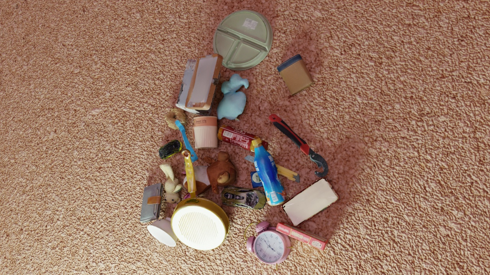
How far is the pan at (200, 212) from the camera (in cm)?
114.5
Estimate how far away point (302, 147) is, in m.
1.137
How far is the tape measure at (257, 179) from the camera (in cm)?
117.5
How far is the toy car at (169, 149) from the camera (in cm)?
129.6
